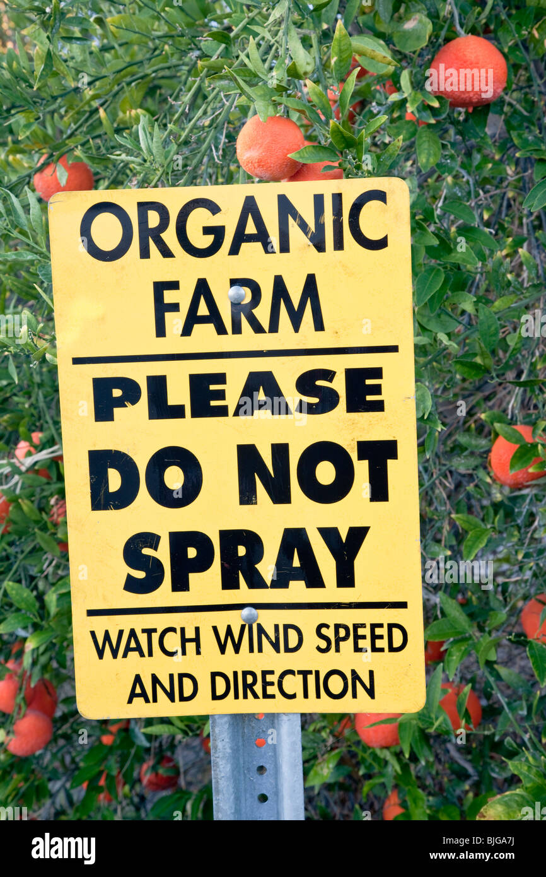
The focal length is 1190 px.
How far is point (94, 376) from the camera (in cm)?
96.1
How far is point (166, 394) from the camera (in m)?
0.963
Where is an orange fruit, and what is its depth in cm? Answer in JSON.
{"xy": [471, 61], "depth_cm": 117.3}
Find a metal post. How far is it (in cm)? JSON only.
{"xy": [256, 766], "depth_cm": 97.6}
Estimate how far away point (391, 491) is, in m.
0.960
